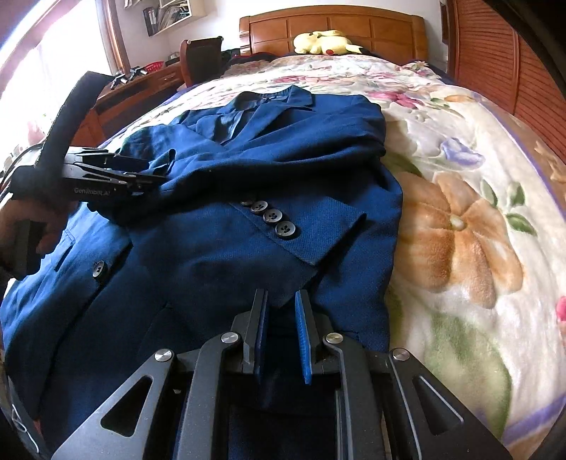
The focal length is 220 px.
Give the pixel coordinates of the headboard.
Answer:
(332, 26)

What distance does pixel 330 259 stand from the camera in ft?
0.404

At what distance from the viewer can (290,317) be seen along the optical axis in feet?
0.354

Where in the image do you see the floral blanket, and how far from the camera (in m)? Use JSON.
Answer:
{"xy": [460, 197], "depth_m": 0.149}

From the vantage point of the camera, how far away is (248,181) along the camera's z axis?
161 mm

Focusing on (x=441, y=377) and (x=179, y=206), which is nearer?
(x=441, y=377)

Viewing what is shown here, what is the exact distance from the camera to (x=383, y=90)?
0.409 meters

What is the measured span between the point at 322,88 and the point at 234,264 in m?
0.524

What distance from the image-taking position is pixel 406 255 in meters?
0.121

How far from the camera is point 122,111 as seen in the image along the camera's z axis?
3.228 feet

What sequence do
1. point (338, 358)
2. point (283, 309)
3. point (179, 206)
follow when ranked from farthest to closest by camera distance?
point (179, 206)
point (283, 309)
point (338, 358)

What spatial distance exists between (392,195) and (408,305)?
0.272 feet

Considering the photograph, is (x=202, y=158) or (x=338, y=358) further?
(x=202, y=158)

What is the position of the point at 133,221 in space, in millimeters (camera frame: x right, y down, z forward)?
(-129, -13, 160)

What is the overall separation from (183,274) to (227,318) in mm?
41

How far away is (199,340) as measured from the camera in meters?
0.105

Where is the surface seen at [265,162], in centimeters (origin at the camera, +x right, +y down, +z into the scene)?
(-1.2, -5.4, 15.7)

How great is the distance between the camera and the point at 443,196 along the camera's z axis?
15.3 cm
